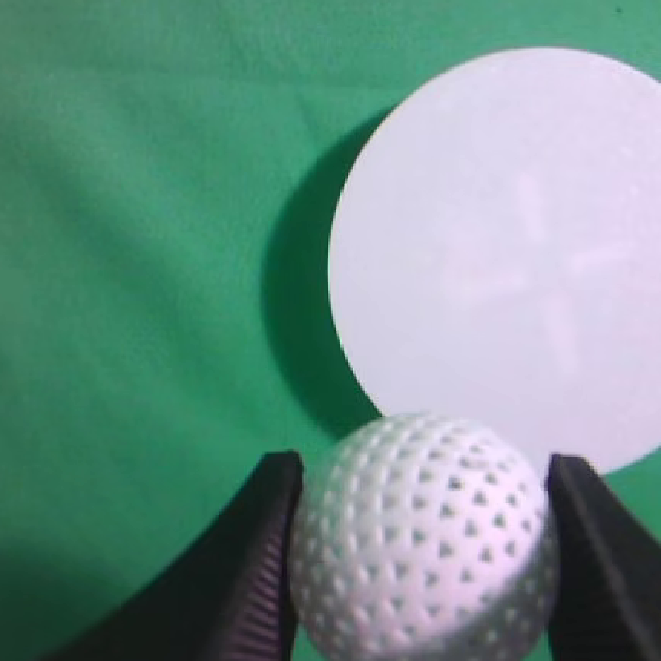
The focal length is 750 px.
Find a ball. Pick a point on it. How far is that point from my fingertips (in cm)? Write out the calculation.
Where the fingertips would meet: pixel (429, 516), depth ≈ 12.0 cm
Ball: pixel (424, 546), depth ≈ 9.3 cm
Forward = object depth - fingertip depth = 9.3 - 12.0 = -2.7 cm
Right of the fingertips ≈ -0.1 cm
Down from the fingertips ≈ -0.4 cm
Distance = sqrt(forward^2 + right^2 + down^2) = sqrt((-2.7)^2 + (-0.1)^2 + (-0.4)^2) = 2.7 cm
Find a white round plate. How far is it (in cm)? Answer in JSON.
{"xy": [540, 266], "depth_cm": 20.7}
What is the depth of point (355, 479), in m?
0.099
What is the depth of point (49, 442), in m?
0.227
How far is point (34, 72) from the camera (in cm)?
22.5
